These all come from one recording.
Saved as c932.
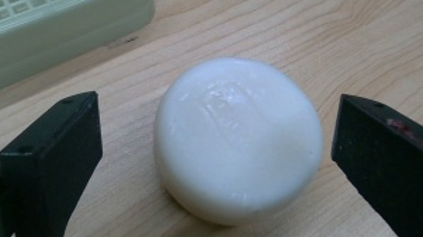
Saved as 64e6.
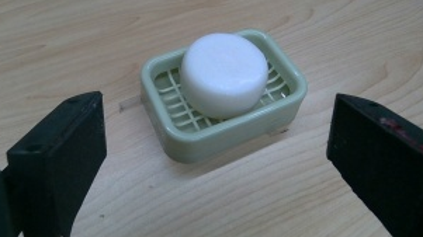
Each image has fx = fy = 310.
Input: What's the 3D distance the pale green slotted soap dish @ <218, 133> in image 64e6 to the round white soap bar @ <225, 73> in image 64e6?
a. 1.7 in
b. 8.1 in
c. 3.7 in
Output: a. 1.7 in
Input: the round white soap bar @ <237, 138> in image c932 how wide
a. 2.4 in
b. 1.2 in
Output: a. 2.4 in
